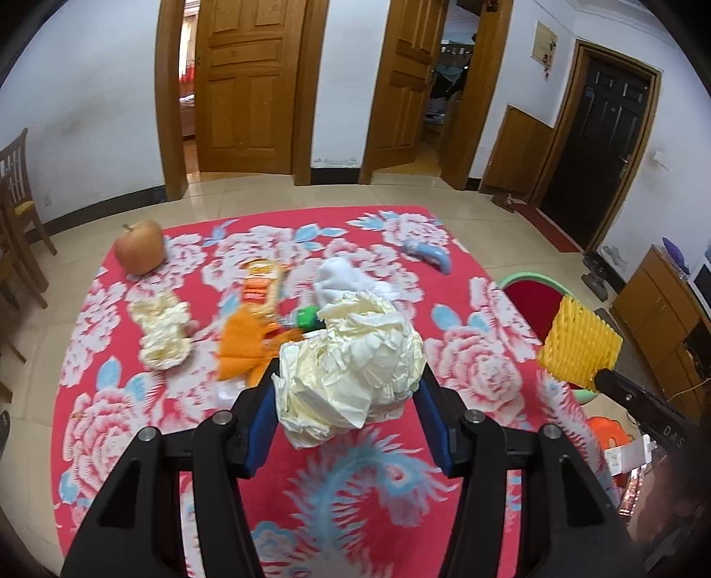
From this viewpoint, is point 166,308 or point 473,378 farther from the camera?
point 473,378

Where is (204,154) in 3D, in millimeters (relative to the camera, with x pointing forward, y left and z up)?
(1683, 1146, 1080)

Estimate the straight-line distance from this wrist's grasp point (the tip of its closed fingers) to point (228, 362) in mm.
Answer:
90

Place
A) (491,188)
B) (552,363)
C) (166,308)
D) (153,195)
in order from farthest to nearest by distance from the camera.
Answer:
(491,188)
(153,195)
(166,308)
(552,363)

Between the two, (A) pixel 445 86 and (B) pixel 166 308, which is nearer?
(B) pixel 166 308

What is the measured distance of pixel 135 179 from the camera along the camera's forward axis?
4.060ft

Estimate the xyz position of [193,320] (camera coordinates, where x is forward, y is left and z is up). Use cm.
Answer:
(23.9, 15.9, -2.6)

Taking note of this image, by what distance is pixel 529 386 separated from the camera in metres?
0.233

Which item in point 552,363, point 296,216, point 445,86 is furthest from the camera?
point 445,86

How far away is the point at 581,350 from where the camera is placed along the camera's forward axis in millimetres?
145

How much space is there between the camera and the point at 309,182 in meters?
1.718

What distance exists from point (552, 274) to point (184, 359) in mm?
1925

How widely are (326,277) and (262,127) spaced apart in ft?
6.058

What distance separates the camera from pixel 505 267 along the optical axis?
4.536ft

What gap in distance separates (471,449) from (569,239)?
9.245ft

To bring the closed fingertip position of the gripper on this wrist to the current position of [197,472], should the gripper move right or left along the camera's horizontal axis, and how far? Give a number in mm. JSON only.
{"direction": "left", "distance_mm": 37}

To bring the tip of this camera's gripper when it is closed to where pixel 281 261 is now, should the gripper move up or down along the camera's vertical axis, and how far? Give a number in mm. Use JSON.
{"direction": "up", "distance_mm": 73}

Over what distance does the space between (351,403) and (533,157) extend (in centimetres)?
287.3

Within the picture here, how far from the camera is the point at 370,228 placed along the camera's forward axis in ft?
1.299

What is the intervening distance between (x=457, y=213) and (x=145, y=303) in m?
1.916

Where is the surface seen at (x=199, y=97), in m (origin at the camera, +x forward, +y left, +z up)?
(1.348, 1.103, 1.414)

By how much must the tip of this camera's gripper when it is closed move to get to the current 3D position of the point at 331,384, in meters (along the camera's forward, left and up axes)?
(-0.047, 0.007, 0.006)

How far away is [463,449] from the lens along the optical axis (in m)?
0.062

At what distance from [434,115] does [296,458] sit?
13.267ft

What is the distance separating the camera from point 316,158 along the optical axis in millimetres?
1620

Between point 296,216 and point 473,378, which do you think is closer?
point 473,378

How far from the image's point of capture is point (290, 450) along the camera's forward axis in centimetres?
17.2
